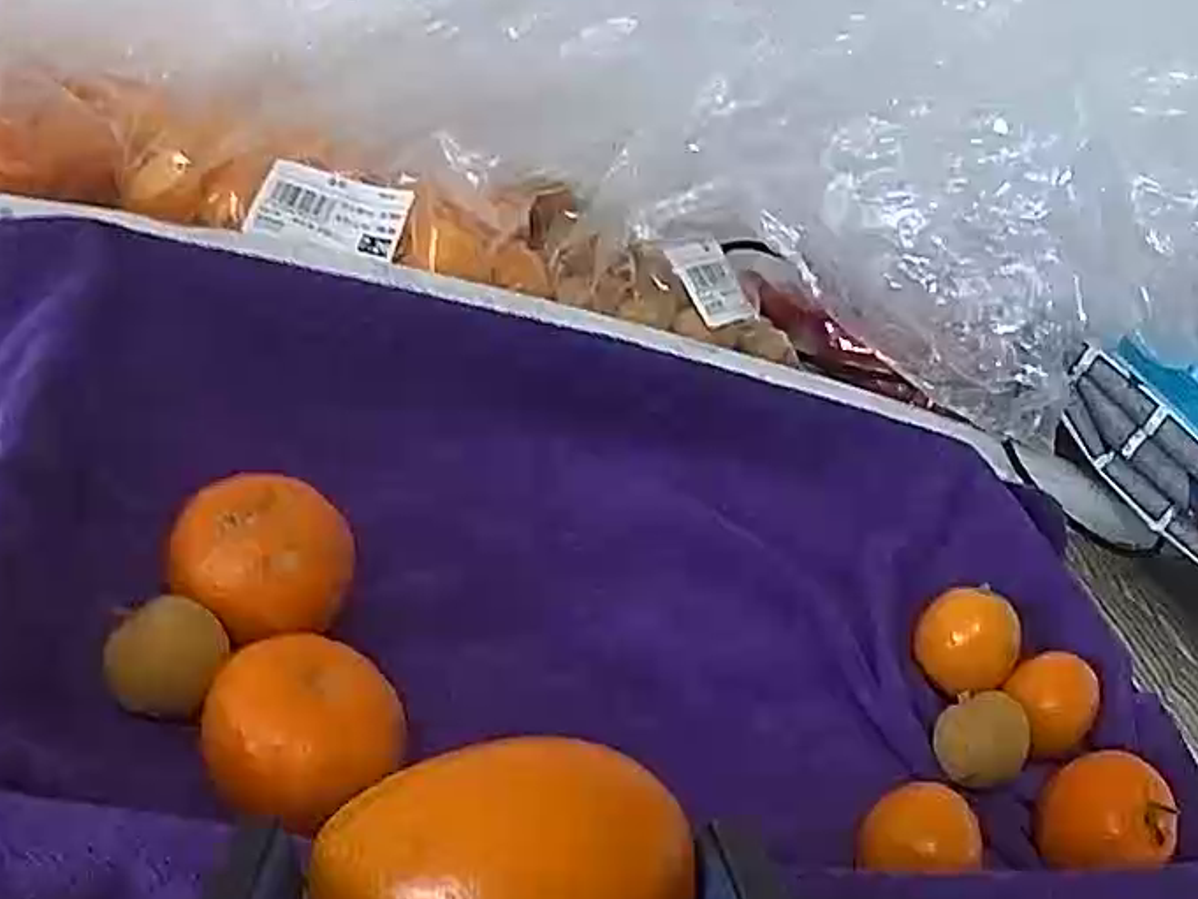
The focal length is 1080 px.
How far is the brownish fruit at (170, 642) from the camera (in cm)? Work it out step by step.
Actual span ≈ 2.6 cm
Opposite edges: (130, 713), (194, 600)
Apparent span = sqrt((194 - 130)^2 + (713 - 600)^2) = 130 px
Distance from the camera = focal length * actual span / apparent span = 1080 * 2.6 / 130 = 21.6 cm
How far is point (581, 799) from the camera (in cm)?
11.0
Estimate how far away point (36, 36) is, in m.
0.380
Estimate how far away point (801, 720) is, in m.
0.280
